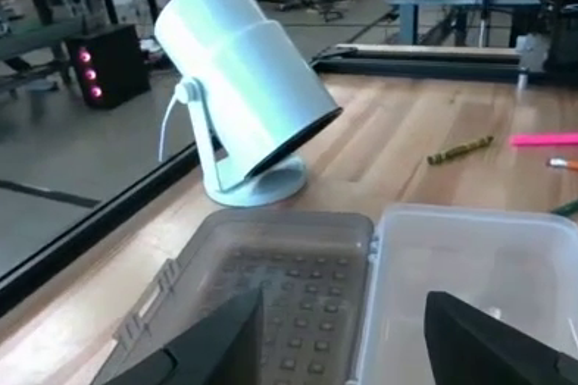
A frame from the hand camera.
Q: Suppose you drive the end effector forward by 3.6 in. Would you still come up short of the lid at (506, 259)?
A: Yes
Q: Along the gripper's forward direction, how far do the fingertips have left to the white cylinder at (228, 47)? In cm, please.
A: 30.8
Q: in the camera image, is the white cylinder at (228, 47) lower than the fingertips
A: No
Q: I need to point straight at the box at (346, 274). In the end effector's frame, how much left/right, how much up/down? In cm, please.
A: 1.6 right and 9.2 down
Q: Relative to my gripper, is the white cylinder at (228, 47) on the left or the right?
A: left
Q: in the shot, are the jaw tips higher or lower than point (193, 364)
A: Higher
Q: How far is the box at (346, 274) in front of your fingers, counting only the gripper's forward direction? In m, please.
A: 0.222
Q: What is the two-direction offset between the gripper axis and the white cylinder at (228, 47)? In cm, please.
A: 7.5 left and 6.5 up
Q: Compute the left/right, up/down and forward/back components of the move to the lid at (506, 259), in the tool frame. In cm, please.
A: 13.4 right, 8.2 down and 22.6 forward
